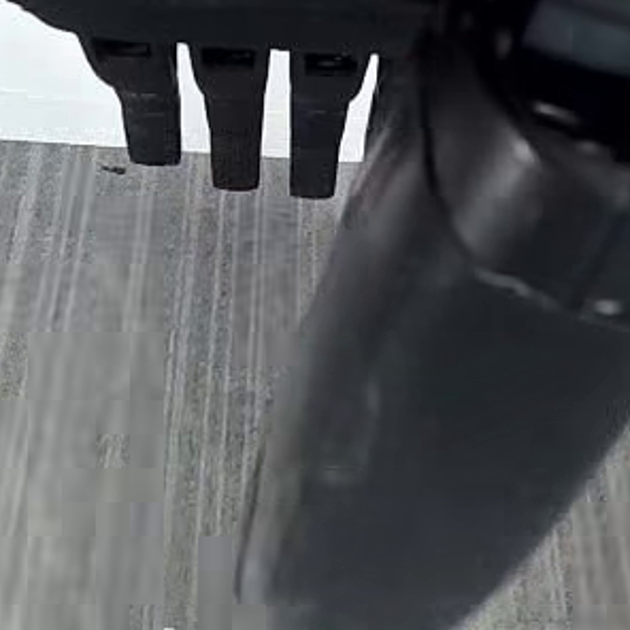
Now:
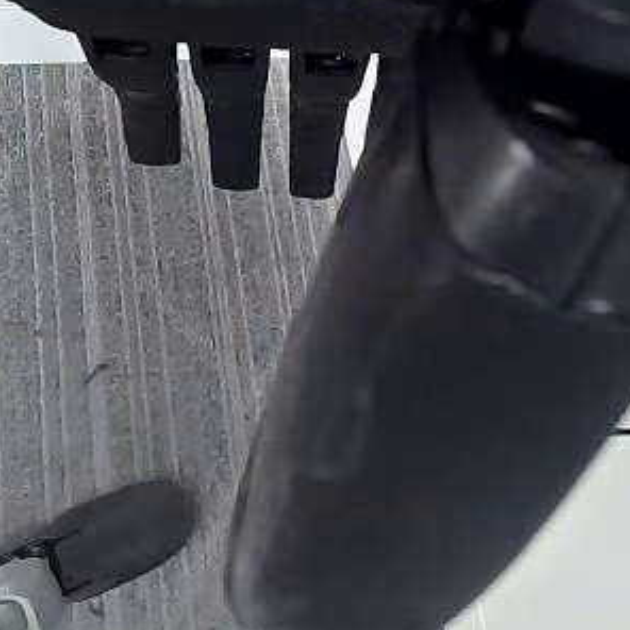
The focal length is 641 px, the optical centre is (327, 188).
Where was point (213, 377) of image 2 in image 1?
hidden
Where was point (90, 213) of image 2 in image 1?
hidden
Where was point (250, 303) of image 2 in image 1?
hidden
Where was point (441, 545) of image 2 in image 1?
on the gripper
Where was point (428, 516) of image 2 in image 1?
on the gripper
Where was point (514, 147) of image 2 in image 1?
on the gripper
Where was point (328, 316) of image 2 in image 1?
on the gripper
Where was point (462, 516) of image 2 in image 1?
on the gripper
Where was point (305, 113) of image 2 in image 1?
on the gripper
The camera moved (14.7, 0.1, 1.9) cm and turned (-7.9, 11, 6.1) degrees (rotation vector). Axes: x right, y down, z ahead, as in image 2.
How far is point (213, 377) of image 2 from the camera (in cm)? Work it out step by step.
In image 1: hidden, so can't triangulate
Depth ≈ 61.4 cm
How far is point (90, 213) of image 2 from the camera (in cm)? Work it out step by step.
In image 1: hidden, so can't triangulate
Depth ≈ 64.8 cm
